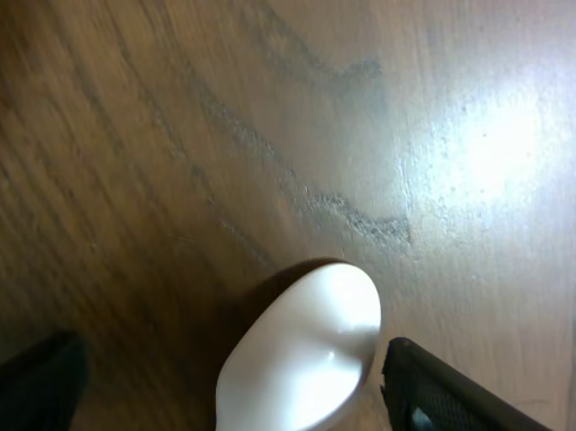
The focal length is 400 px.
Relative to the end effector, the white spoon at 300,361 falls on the right.
